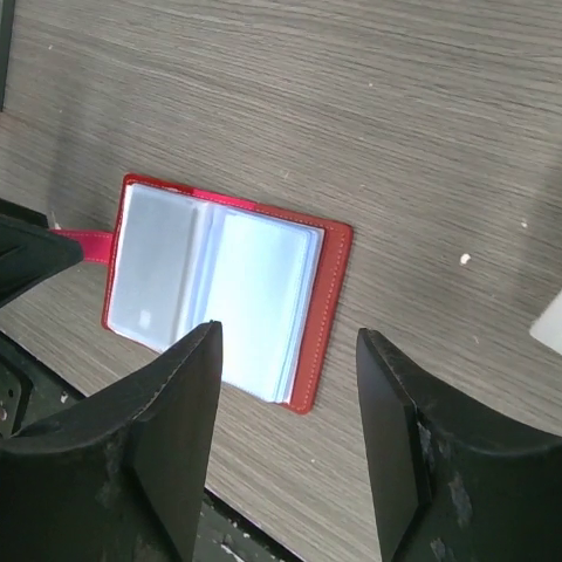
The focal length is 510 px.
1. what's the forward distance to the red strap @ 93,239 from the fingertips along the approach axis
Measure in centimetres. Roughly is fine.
15
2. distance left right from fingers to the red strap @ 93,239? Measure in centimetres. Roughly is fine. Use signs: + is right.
-13
